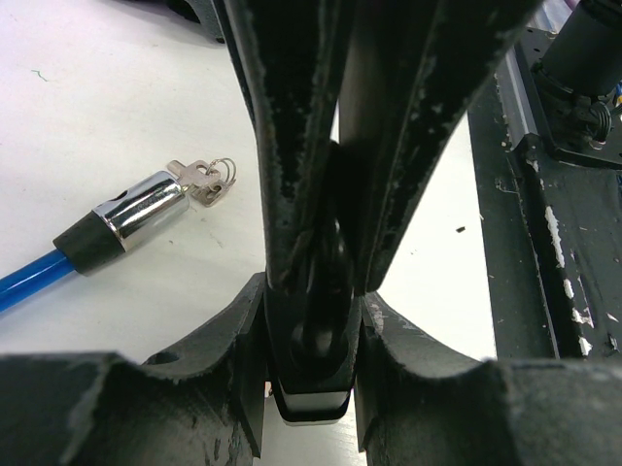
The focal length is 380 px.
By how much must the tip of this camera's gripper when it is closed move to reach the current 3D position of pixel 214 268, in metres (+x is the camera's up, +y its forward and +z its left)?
(0.001, 0.042, 0.049)

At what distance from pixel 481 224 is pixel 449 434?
0.758 ft

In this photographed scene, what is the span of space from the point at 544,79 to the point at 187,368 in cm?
36.2

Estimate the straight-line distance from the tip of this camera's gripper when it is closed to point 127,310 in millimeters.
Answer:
89

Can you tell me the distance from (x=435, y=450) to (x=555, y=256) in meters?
0.21

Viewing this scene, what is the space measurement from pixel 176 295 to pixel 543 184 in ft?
0.81

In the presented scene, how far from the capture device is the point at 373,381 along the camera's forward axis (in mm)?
91

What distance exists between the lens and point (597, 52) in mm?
282

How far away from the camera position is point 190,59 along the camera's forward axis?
11.50 inches

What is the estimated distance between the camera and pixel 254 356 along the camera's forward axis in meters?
0.10

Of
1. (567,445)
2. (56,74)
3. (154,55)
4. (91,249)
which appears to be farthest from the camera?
(154,55)

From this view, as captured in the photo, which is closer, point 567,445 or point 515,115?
point 567,445

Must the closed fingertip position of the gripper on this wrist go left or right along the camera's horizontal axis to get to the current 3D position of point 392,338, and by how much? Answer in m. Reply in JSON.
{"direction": "right", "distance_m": 0.019}

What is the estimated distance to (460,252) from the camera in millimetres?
220

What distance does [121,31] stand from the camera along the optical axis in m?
0.30

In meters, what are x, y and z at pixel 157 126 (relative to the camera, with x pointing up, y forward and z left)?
(0.069, 0.244, 0.103)

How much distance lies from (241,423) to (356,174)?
64 mm

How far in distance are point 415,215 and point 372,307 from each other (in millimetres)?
136

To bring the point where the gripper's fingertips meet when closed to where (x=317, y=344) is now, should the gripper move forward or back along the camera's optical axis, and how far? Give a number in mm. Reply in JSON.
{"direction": "back", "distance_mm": 58}

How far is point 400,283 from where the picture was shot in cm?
20.1

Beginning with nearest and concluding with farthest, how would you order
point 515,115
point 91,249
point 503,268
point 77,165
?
point 91,249, point 77,165, point 503,268, point 515,115

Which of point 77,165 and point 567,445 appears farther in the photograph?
point 77,165

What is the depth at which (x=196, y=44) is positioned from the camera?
0.30 meters

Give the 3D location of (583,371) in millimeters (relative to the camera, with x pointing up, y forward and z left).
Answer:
(-12, 34, -24)

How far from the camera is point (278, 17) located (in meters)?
0.04

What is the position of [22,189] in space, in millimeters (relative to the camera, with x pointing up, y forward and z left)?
(23, 203, 159)

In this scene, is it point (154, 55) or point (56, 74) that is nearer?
point (56, 74)
